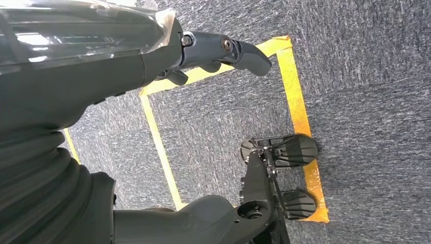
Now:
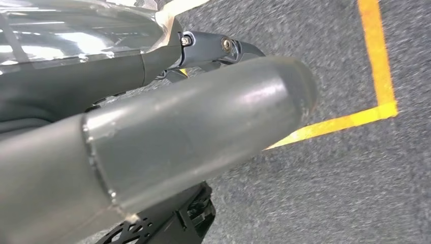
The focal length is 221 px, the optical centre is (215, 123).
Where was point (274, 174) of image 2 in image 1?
out of view
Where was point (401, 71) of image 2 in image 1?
out of view
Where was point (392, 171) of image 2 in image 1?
out of view
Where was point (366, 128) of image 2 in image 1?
out of view
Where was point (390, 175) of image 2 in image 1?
out of view
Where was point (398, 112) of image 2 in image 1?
out of view
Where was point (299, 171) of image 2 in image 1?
out of view
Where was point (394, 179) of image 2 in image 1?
out of view
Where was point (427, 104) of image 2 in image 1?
out of view
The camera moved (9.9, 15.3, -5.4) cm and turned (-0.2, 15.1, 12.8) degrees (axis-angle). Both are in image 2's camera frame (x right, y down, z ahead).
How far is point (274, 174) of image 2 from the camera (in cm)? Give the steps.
Match in image 1: out of view, so can't triangulate
Depth by eye: about 64.9 cm
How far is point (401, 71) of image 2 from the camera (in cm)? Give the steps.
Match in image 1: out of view, so can't triangulate
Depth by eye: about 52.7 cm
